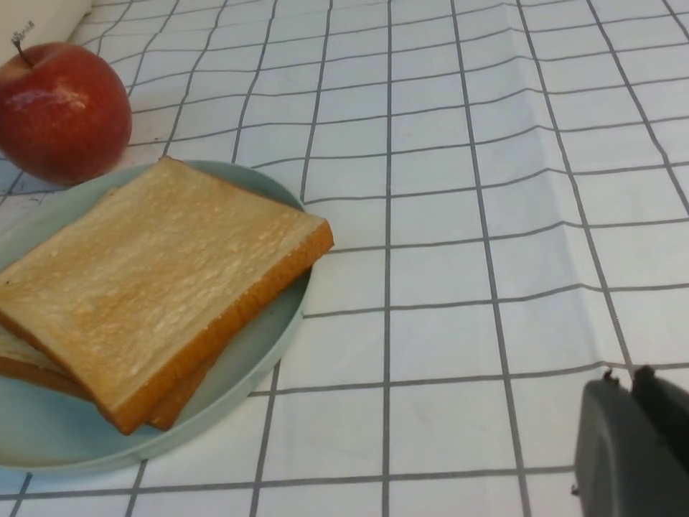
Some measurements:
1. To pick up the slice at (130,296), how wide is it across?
4.4 inches.
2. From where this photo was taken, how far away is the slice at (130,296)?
10.5 inches.
